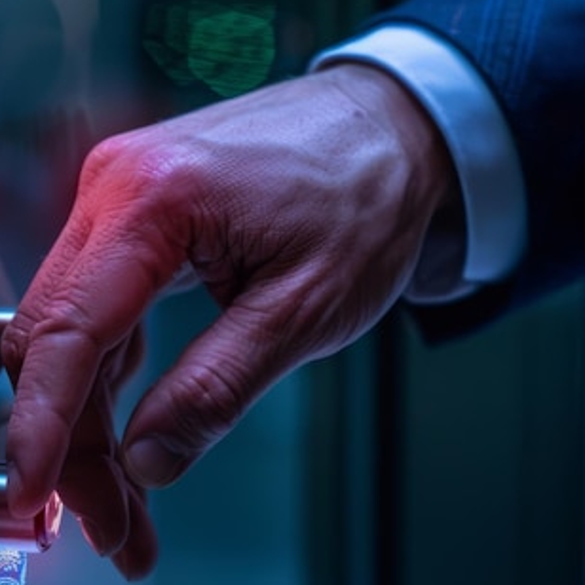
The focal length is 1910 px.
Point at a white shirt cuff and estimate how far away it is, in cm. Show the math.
Location: (462, 139)
Endpoints: (399, 25), (517, 263)
Apparent span = √((517 - 399)² + (263 - 25)²) = 266 px
Real span ≈ 7.8 cm
Depth = focal length · real span / apparent span = 1910 · 7.8 / 266 = 56.0 cm
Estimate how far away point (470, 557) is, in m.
0.728
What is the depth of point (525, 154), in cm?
57.4
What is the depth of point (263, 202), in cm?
48.6
